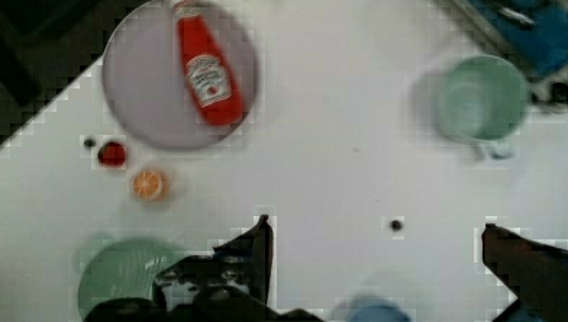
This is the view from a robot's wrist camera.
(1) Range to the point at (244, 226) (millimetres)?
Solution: 693 mm
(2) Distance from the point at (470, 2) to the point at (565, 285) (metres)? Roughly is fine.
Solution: 0.64 m
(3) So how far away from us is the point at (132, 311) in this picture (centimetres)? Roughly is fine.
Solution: 10 cm
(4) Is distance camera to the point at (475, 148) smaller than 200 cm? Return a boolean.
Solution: true
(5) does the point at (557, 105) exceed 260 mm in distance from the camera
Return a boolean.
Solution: true
